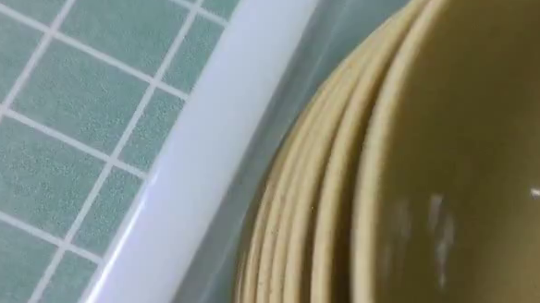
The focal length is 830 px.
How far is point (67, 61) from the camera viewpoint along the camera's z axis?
0.369 metres

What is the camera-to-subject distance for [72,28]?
14.67 inches

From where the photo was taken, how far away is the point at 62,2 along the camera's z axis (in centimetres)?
37.5

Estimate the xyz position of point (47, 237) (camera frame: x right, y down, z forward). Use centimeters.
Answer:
(-9.0, 3.5, 35.0)

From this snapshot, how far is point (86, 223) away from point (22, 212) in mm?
25

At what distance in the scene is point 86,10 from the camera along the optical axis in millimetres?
376

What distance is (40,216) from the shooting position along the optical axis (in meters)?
0.352

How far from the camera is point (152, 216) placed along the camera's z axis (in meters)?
0.216

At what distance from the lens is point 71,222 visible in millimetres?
353

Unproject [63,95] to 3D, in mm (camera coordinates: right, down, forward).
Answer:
(-87, -24, 365)

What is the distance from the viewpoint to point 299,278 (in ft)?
0.554

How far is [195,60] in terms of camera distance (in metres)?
0.376

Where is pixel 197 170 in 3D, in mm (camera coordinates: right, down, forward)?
(-19, 5, 221)
